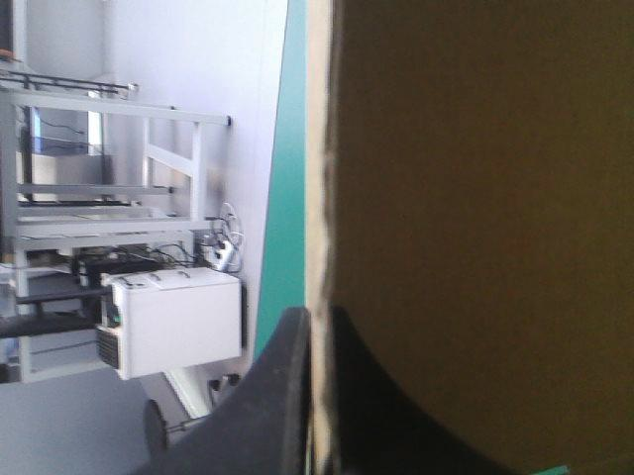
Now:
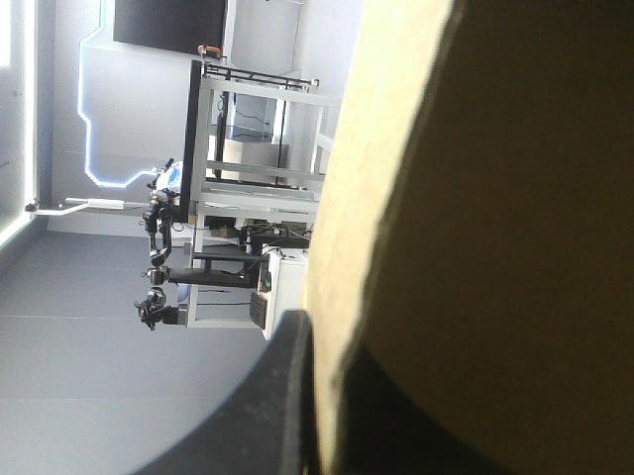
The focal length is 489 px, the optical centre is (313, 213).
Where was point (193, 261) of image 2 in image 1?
[18, 307]
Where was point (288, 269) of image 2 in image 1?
[138, 298]
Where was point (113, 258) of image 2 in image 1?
out of view
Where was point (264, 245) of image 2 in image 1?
[104, 275]
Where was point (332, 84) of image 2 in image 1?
[153, 89]
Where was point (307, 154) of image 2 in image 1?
[136, 166]
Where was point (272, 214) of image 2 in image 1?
[106, 238]
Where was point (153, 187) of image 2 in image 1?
out of view
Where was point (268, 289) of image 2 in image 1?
[117, 324]
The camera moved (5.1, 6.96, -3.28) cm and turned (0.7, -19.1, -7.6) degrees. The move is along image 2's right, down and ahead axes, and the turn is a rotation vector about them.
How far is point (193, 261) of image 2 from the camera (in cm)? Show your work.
In image 1: (18, 307)
Lens distortion: small
Corrected for the turn = (18, 307) rotated by (-0.7, 19.1, 7.6) degrees = (200, 276)
Disparity in y = 276 - 261 = 15 px
Pixels from centre = 276 - 213 = 63 px
Depth = (focal length * move down - pixels from centre * move ahead) / disparity = (489 * 6.96 - 63 * (-3.28)) / 15 = (3403.44 - (-206.64)) / 15 = 3610.08 / 15 = 240.7 cm
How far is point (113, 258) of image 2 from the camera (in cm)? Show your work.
In image 1: out of view, so can't triangulate
Estimated depth ≈ 462.4 cm
